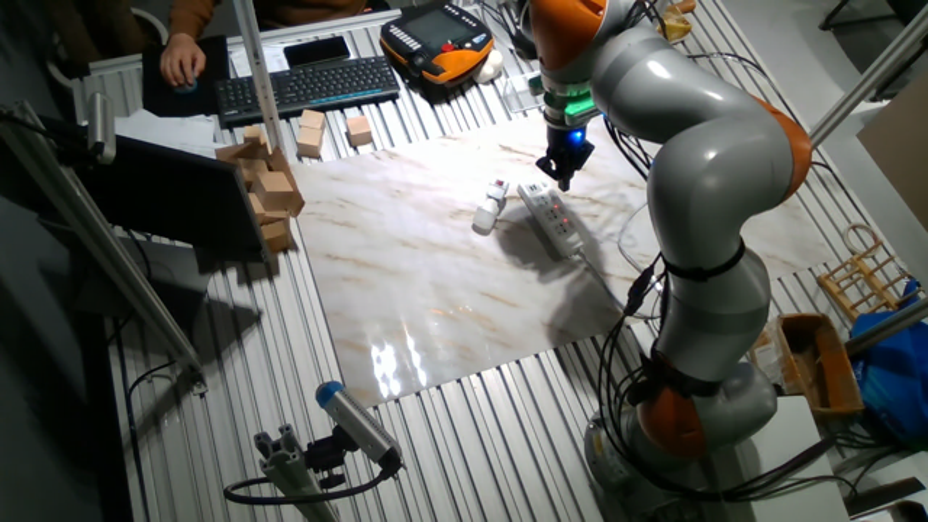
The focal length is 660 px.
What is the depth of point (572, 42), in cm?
104.9
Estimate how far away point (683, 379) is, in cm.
92.8
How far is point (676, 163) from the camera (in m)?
0.799
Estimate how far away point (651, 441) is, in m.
0.973
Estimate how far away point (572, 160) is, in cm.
129.1
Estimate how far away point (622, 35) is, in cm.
93.7
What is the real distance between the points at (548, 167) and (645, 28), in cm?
36.9
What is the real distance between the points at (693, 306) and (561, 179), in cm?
48.9
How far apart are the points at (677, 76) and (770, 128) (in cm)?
14.7
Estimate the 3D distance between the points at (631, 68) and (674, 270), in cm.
28.3
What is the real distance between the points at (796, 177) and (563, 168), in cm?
52.1
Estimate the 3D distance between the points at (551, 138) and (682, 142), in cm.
44.1
